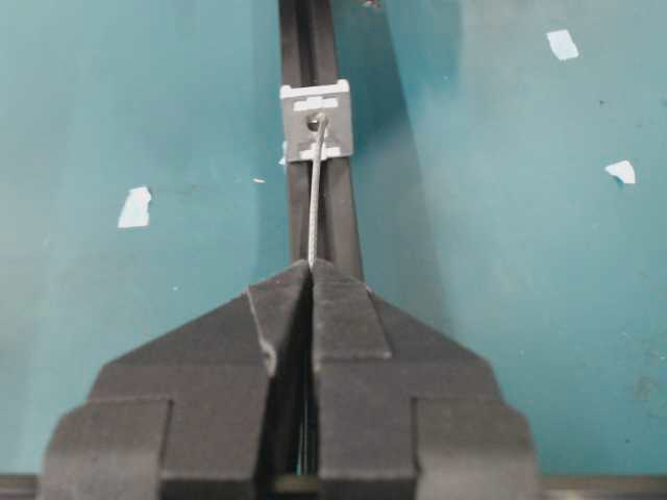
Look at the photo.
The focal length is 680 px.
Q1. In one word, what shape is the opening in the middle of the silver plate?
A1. Round

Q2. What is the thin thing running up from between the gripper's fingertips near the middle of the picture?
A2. It is a thin, pale grey cable or wire.

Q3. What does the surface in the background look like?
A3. It is a flat teal surface with some small pale scraps and specks on it.

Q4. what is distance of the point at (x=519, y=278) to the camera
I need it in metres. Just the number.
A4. 0.224

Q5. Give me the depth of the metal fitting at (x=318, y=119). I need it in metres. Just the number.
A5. 0.194

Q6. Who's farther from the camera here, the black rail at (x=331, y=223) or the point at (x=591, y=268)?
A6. point at (x=591, y=268)

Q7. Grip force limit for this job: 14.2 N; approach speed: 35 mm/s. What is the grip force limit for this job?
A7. The grip force limit is 14.2 N.

